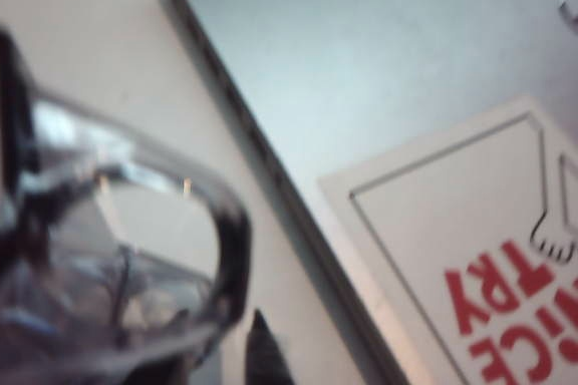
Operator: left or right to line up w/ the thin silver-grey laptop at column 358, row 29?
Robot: Right.
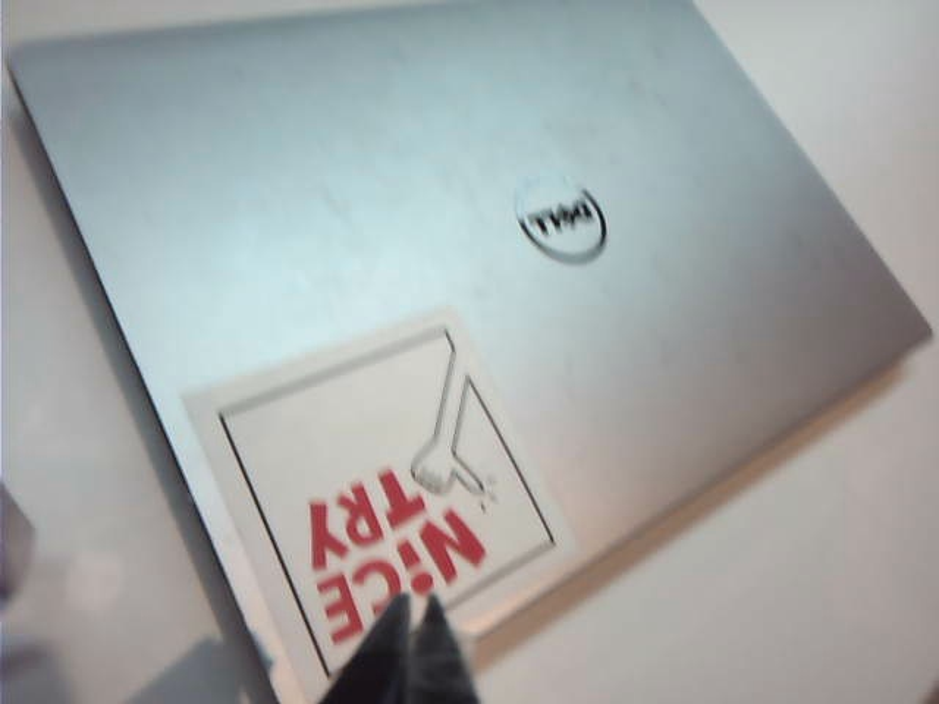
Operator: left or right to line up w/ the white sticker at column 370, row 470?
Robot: Left.
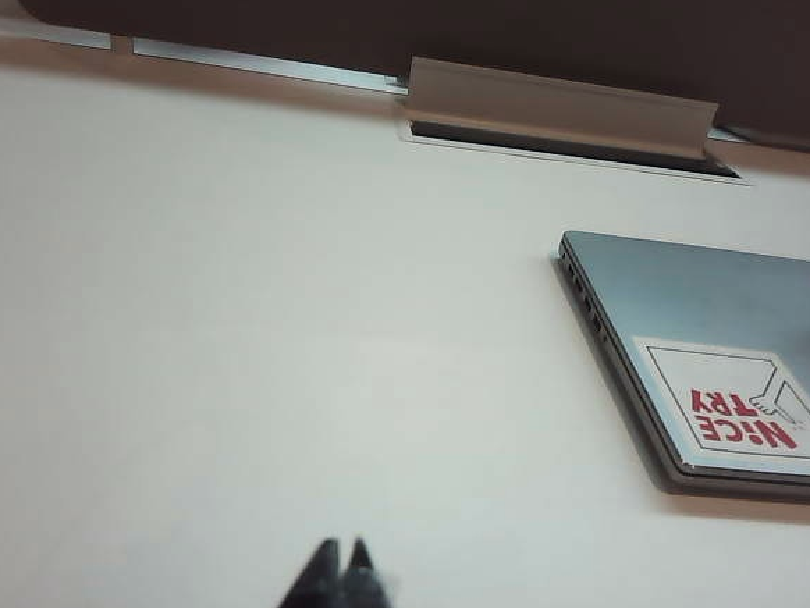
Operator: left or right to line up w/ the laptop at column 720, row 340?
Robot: Right.
